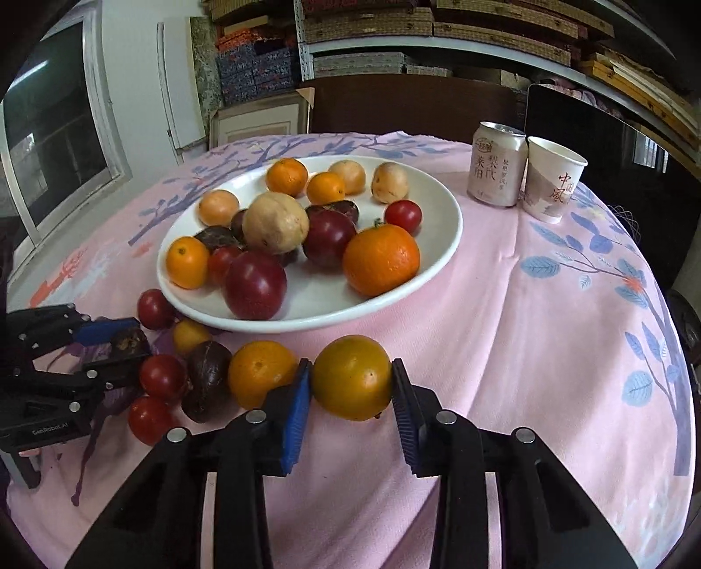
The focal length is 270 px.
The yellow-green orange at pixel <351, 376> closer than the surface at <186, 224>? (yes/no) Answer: yes
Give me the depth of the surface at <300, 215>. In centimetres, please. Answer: roughly 15.1 centimeters
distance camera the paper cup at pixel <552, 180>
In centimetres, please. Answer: roughly 20.0 centimeters
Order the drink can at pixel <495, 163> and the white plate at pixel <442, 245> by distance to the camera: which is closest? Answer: the white plate
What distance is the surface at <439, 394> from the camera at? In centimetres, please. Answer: roughly 13.0 centimeters
